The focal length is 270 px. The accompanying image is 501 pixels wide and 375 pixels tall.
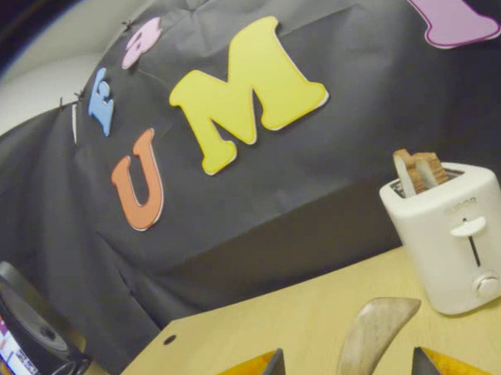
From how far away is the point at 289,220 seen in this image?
1.951ft

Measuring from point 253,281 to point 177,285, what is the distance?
0.34 meters

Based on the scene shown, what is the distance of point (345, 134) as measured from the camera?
1.580 feet

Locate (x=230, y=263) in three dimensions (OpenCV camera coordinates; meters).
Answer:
(-0.060, 0.229, 0.727)

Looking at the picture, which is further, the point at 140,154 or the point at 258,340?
the point at 140,154

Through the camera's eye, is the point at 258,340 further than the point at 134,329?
No

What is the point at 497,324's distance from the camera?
0.528 ft

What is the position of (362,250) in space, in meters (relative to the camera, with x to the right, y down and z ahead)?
(0.238, 0.149, 0.537)

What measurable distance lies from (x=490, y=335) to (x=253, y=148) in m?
0.57

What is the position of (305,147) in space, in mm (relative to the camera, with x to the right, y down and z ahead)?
(103, -93, 533)

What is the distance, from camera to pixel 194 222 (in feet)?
2.49

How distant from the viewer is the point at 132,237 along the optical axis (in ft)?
3.17

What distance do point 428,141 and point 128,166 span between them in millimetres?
888

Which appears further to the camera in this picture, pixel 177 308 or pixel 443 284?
pixel 177 308

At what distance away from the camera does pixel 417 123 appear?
1.345 feet

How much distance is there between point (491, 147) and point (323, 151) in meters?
0.32

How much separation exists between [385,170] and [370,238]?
17.1cm

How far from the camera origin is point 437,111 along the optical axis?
38.5 cm

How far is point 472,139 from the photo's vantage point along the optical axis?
14.50 inches

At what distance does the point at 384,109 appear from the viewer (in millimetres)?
432

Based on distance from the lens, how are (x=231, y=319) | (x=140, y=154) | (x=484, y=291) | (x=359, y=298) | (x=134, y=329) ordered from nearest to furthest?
(x=484, y=291) → (x=359, y=298) → (x=231, y=319) → (x=140, y=154) → (x=134, y=329)

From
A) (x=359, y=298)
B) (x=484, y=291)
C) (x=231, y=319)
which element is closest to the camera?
(x=484, y=291)

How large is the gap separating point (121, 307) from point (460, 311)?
1299 millimetres
